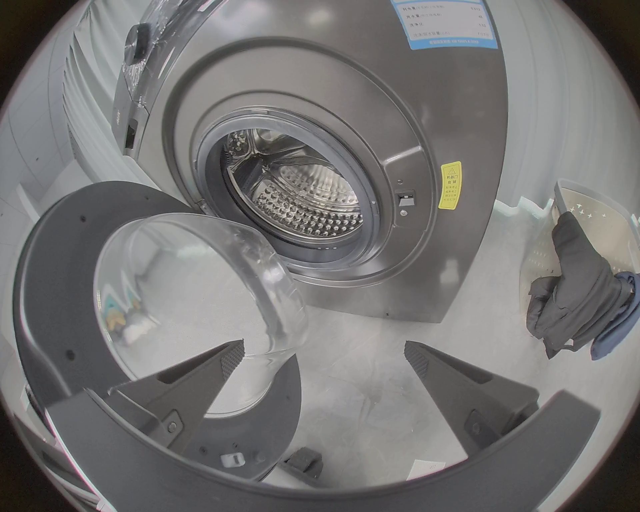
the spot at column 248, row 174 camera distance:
45.9 centimetres
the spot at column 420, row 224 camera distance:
18.9 centimetres
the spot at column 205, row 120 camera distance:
15.5 centimetres
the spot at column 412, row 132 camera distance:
11.3 centimetres
